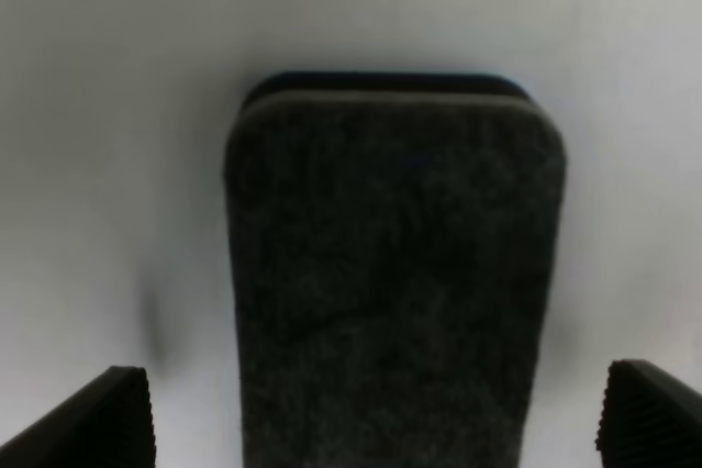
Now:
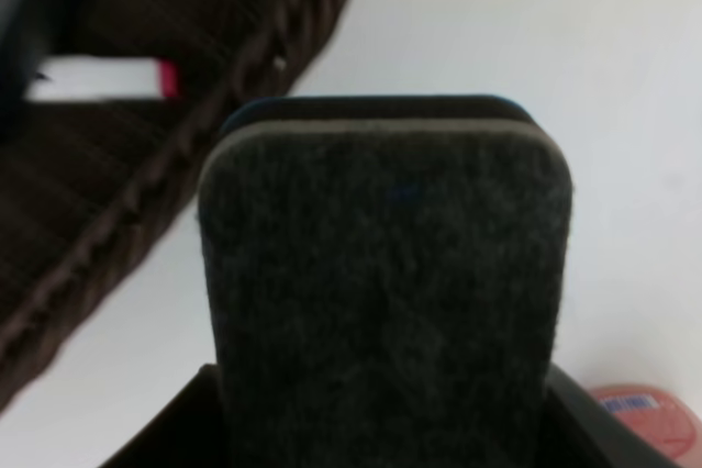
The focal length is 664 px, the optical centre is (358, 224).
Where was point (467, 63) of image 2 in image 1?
out of view
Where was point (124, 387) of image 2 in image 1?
out of view
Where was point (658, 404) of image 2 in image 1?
moved
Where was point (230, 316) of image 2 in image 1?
on the gripper
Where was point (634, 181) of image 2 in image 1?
out of view
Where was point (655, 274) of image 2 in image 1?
out of view
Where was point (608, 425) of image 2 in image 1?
on the gripper
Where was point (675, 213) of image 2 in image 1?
out of view
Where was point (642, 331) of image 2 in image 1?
out of view
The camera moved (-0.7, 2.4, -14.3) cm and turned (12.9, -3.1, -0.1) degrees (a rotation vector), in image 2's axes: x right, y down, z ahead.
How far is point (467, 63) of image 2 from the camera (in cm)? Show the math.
In image 1: out of view, so can't triangulate
Estimated depth ≈ 23.3 cm
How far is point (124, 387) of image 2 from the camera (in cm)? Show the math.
In image 1: out of view, so can't triangulate
Estimated depth ≈ 27.3 cm
